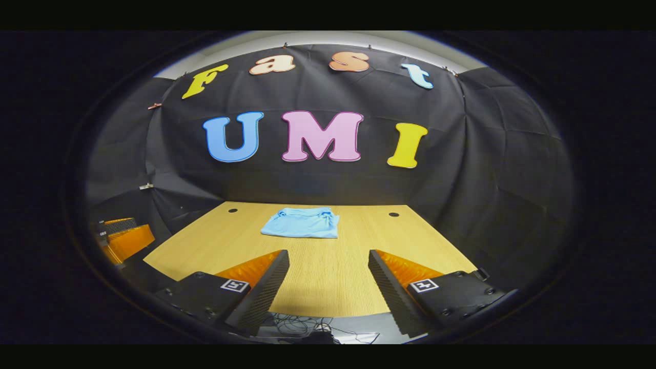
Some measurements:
[INFO] shallower of the table at <333, 276> and the spot at <351, 88>: the table at <333, 276>
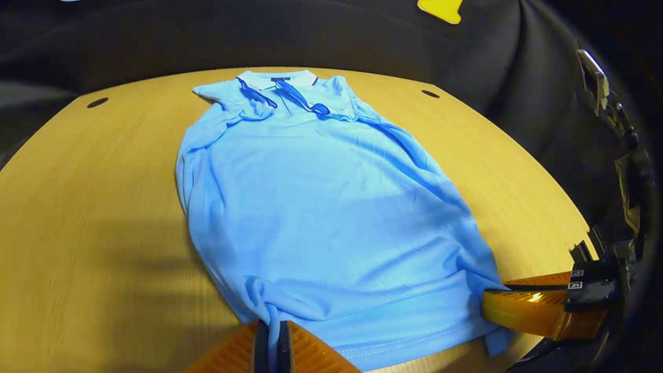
[INFO] shallower of the spot at <156, 54> and the light blue polo shirt at <316, 218>: the light blue polo shirt at <316, 218>
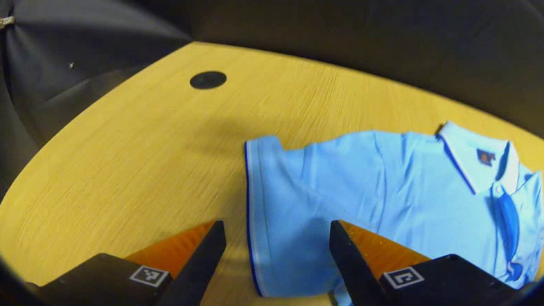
[INFO] shallower of the small square black-and-white marker at <147, 275> and the spot at <229, 137>: the small square black-and-white marker at <147, 275>
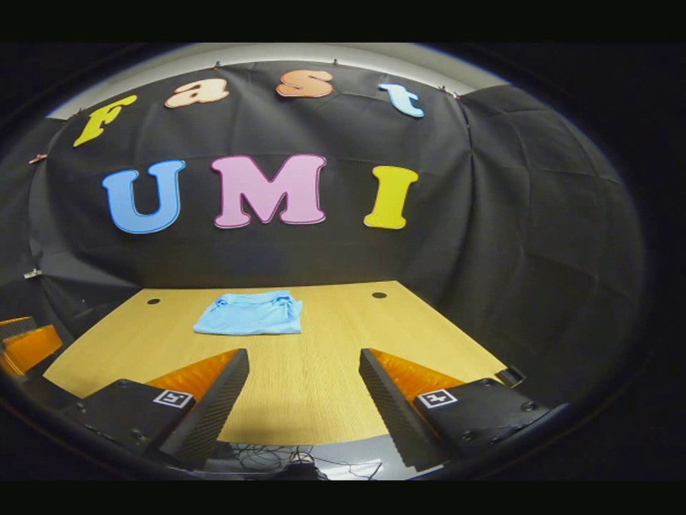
[INFO] shallower of the spot at <387, 273> and the spot at <204, 335>: the spot at <204, 335>
